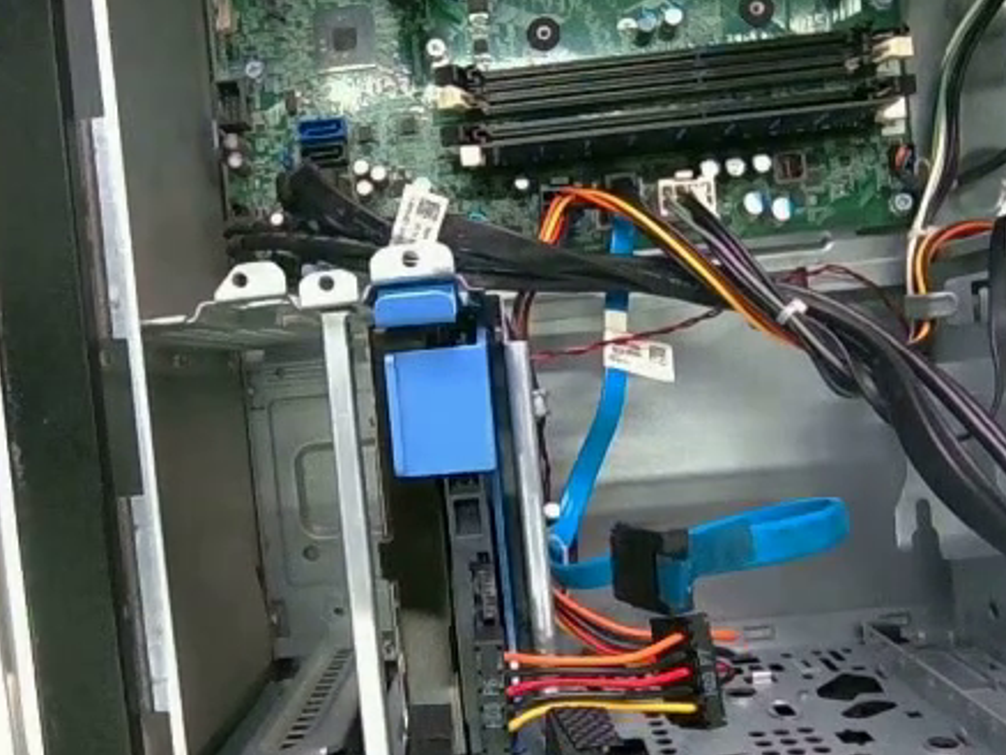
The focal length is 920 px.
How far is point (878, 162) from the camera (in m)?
0.32
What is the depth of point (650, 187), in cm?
31.6
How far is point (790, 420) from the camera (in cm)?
34.3
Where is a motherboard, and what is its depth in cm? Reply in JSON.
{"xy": [503, 19], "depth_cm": 32.8}
